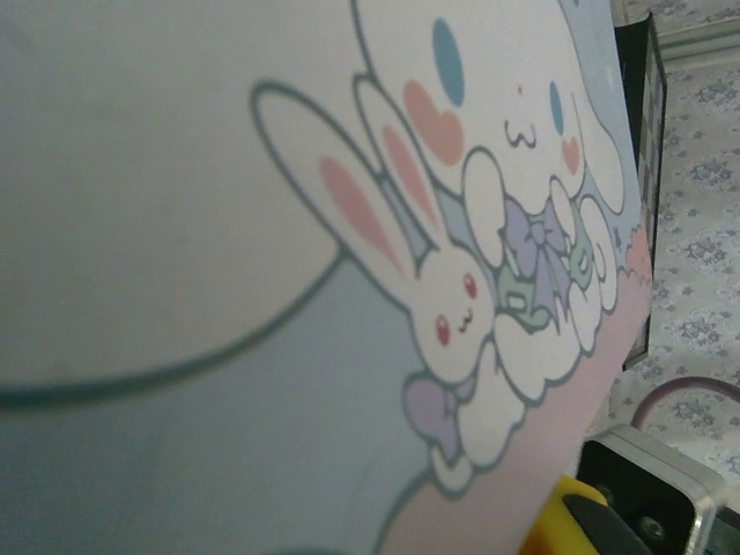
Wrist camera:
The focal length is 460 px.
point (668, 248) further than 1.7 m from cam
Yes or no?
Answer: no
